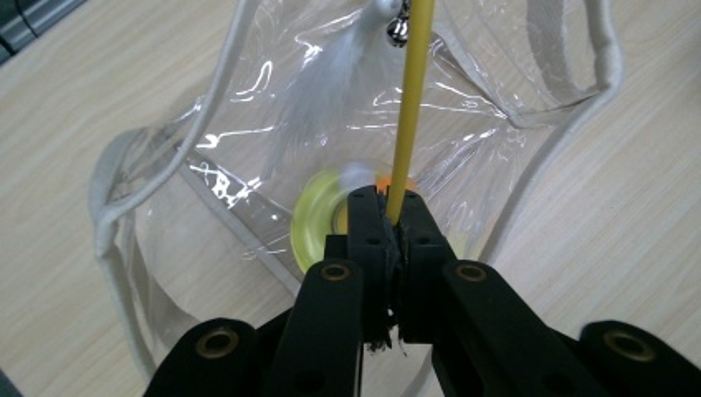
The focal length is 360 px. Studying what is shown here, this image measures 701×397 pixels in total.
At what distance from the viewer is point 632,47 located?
33.2 centimetres

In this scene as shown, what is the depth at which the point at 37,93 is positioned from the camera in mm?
302

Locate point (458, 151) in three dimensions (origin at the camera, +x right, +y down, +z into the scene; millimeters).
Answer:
(96, -41, 314)

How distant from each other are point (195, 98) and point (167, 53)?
4.8cm

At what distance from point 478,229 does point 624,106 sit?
180 mm

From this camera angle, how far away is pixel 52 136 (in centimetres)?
29.9

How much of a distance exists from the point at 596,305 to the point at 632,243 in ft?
0.21

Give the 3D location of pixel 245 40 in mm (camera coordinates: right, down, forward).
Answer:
(-90, -138, 312)

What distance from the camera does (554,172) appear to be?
31.7 cm

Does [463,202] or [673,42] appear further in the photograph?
[673,42]

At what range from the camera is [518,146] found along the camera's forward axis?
317 millimetres

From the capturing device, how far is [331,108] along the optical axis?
31.1 centimetres

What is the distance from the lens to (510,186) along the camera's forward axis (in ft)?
1.03

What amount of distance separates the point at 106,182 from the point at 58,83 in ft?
0.75

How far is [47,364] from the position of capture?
0.938 feet

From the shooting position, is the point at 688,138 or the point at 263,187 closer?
the point at 263,187

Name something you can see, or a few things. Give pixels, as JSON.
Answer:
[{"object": "thin yellow wand", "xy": [412, 100]}]

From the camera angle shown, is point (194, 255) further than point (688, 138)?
No
